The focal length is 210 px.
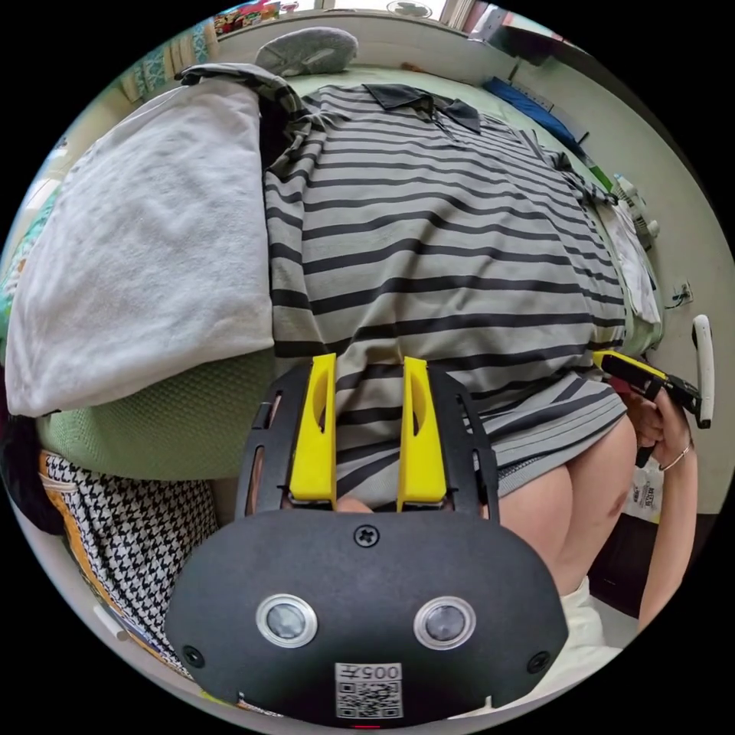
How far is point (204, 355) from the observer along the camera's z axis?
4.64 inches
